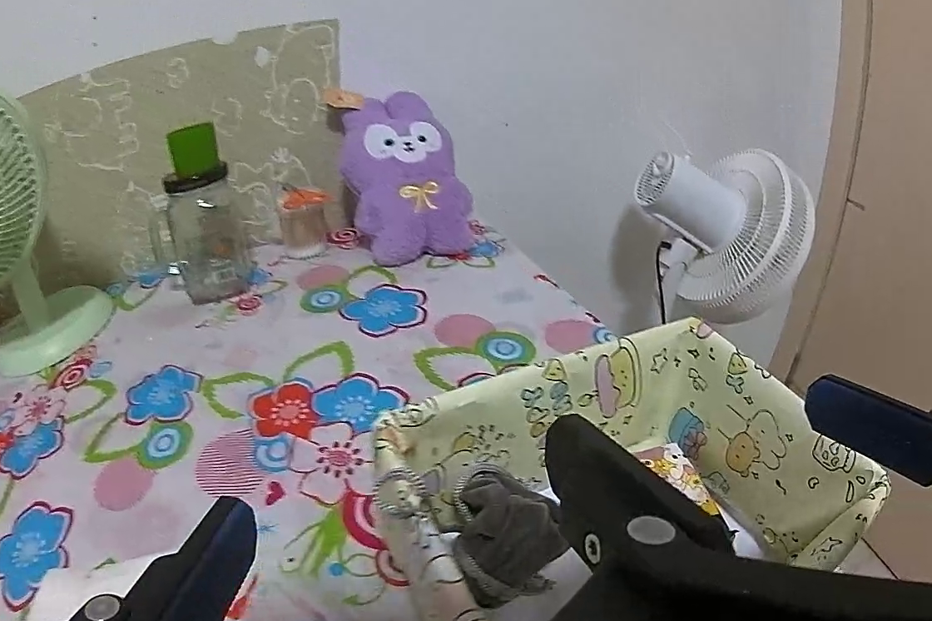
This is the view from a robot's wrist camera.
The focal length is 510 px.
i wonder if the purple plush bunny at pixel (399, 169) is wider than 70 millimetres yes
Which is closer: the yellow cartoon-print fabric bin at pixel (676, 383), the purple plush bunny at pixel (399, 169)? the yellow cartoon-print fabric bin
